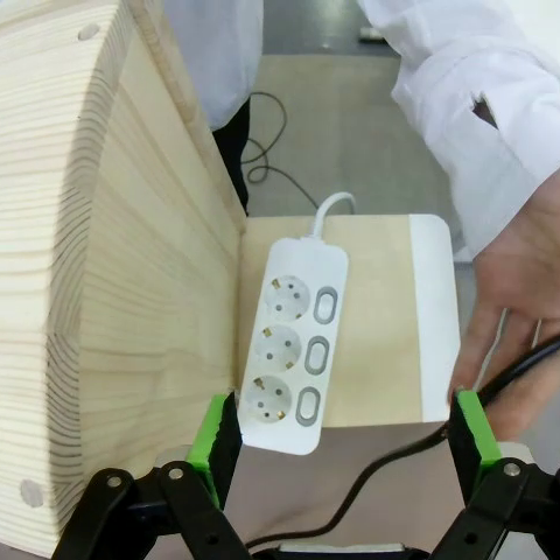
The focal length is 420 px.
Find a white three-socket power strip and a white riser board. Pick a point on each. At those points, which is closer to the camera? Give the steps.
White three-socket power strip: pixel (292, 347), depth ≈ 33.6 cm
White riser board: pixel (432, 315), depth ≈ 38.2 cm
Depths: 33.6 < 38.2
Closer to the camera: white three-socket power strip
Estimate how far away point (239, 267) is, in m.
0.392
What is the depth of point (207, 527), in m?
0.075
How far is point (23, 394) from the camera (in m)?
0.082
